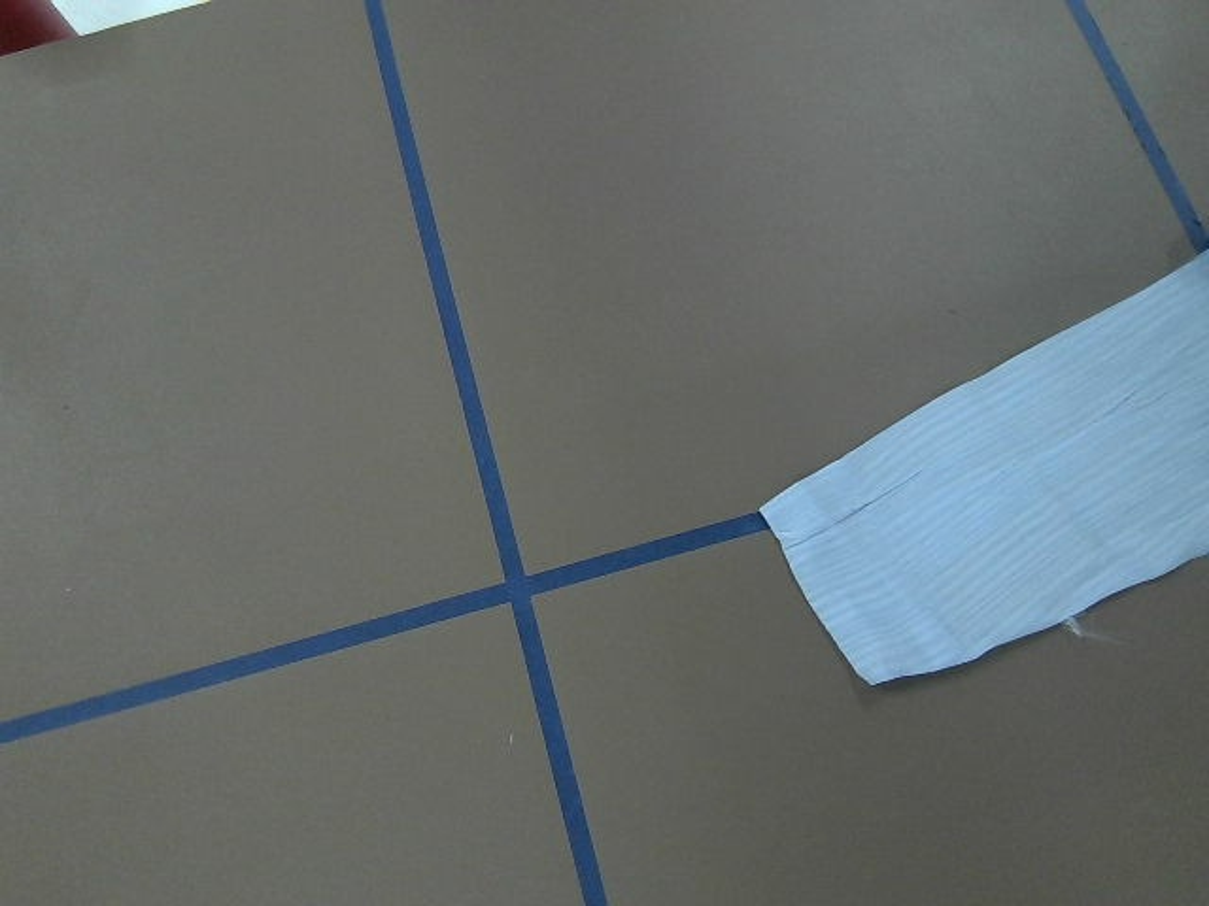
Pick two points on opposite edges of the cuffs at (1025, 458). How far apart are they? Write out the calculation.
Physical size ~ 12.4 cm
Edges: (980, 376), (1103, 600)
Size in pixels = sqrt((1103 - 980)**2 + (600 - 376)**2) = 256 px
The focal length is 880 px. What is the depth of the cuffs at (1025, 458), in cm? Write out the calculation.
Depth = focal length * physical size / size in pixels = 880 * 12.4 / 256 = 42.6 cm
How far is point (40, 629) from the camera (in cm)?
43.9
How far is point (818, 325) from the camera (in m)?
0.467
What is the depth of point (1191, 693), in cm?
41.1
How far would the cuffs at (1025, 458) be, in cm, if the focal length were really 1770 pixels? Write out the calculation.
Depth = focal length * physical size / size in pixels = 1770 * 12.4 / 256 = 85.7 cm
